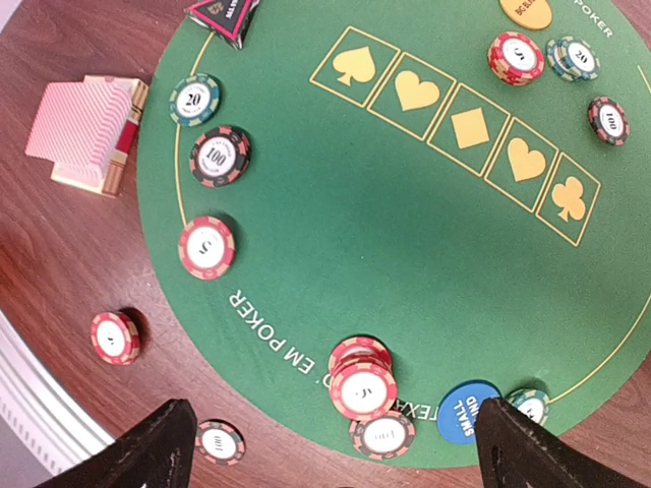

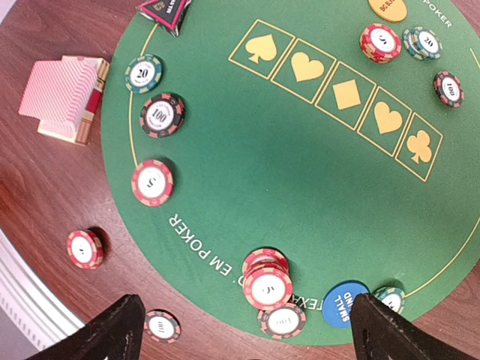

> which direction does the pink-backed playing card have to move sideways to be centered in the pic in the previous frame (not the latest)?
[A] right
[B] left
A
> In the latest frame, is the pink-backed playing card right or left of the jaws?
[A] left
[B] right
A
